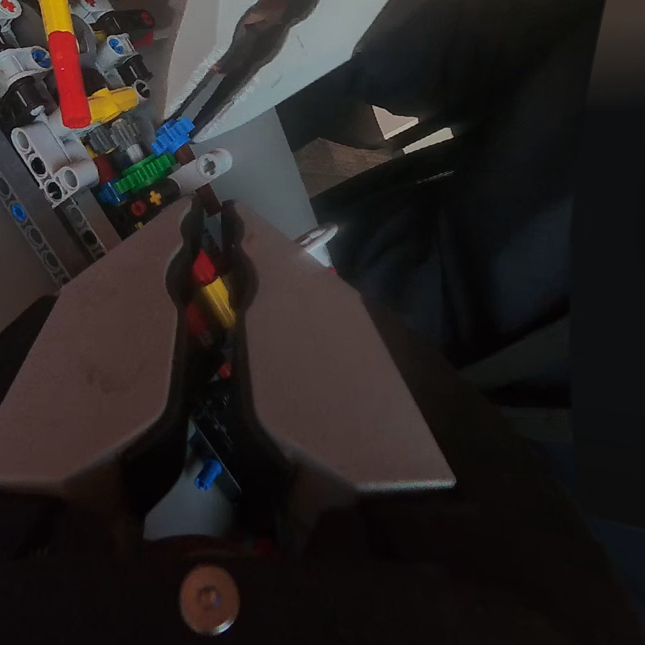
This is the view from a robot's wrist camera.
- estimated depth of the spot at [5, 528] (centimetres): 5.7
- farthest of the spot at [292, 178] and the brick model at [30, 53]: spot at [292, 178]
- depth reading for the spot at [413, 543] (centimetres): 6.6
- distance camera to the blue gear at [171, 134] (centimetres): 13.0
